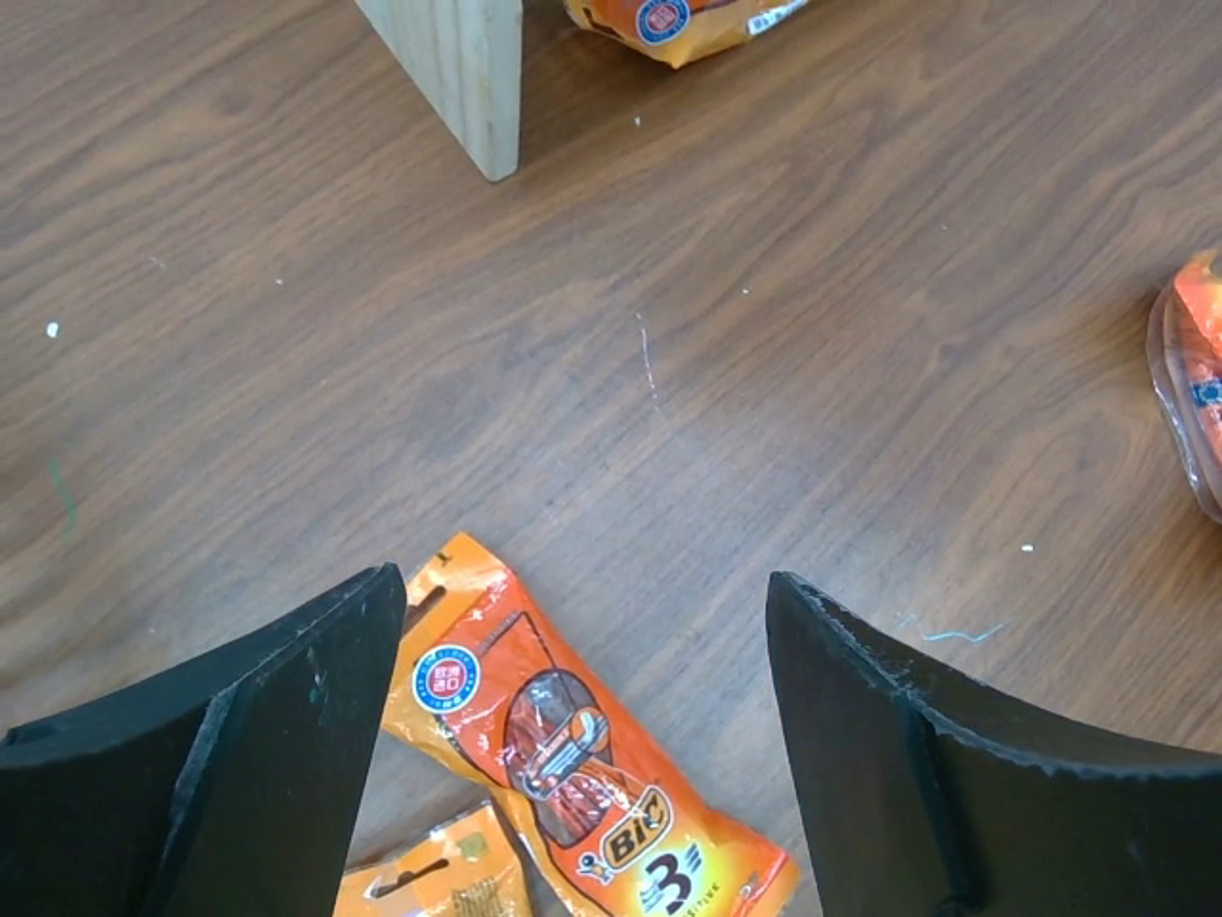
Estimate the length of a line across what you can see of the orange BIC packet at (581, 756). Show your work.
Actual size ~ 5.7 cm
Edges: (513, 824), (628, 712)
Size in pixels = sqrt((628 - 513)**2 + (824 - 712)**2) = 161 px
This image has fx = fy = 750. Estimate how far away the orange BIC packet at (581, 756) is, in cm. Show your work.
Distance = focal length * actual size / size in pixels = 750 * 5.7 / 161 = 26.6 cm
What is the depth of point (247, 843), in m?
0.09
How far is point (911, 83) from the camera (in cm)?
38.3
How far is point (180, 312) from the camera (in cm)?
30.4
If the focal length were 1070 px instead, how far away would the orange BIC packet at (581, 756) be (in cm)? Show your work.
Distance = focal length * actual size / size in pixels = 1070 * 5.7 / 161 = 37.9 cm
